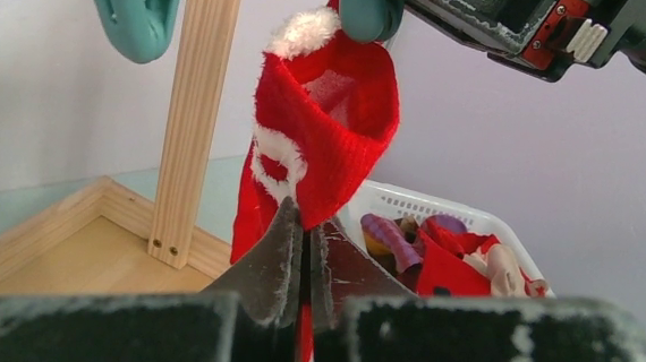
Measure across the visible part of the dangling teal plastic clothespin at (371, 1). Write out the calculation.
True span ≈ 1.7 cm
Endpoints: (340, 1), (402, 1)
Apparent span = 402 - 340 = 62 px
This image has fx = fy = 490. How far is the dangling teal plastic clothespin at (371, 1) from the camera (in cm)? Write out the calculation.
Distance = focal length * true span / apparent span = 490 * 1.7 / 62 = 13.4 cm
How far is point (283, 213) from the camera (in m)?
0.122
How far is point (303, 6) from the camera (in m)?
0.745
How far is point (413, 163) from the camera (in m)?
0.906
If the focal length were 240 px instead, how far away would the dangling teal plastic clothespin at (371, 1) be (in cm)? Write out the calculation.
Distance = focal length * true span / apparent span = 240 * 1.7 / 62 = 6.6 cm
